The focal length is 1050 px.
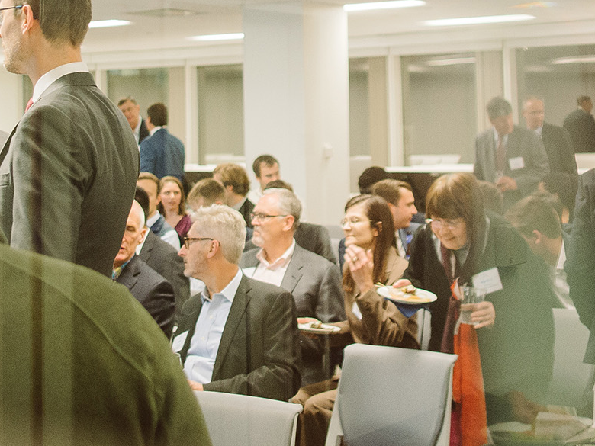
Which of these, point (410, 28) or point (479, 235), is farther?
point (410, 28)

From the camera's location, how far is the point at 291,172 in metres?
3.16

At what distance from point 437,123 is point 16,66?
14.6 ft

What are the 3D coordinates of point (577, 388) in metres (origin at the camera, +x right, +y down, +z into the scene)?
(1.08, 0.64, 4.04)

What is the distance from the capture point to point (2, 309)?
147cm

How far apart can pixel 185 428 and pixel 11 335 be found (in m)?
0.35

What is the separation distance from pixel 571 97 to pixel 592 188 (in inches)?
53.0

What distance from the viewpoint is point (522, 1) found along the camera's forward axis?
18.7ft

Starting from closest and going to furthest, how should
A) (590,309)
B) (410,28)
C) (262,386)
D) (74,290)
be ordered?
(74,290), (262,386), (590,309), (410,28)

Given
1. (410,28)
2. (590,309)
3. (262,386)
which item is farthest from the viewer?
(410,28)

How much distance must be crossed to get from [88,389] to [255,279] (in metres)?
0.76

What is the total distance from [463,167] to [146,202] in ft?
8.37

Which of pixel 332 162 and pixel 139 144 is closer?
pixel 139 144

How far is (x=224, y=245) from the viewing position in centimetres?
227

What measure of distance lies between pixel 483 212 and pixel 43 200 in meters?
2.59

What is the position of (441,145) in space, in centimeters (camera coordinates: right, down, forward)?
(67, -36, 487)

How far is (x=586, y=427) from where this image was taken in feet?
13.1

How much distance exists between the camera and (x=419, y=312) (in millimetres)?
3735

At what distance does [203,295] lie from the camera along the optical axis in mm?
1966

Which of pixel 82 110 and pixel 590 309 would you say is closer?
pixel 82 110

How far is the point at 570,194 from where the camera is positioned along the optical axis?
4038mm

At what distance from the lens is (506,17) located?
544 cm

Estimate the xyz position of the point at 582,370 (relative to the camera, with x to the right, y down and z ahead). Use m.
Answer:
(1.11, 0.57, 4.04)
